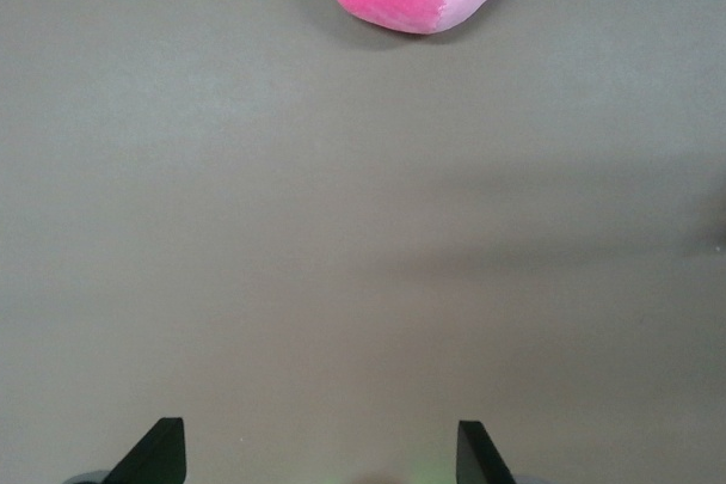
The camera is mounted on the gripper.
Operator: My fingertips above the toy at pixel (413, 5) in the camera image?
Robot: No
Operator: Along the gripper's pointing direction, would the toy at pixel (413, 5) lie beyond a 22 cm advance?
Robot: Yes
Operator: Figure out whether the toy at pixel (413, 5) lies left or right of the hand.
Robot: Right
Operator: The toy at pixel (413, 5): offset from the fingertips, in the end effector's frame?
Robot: Right by 6.7 cm, then up by 28.6 cm, then forward by 28.4 cm
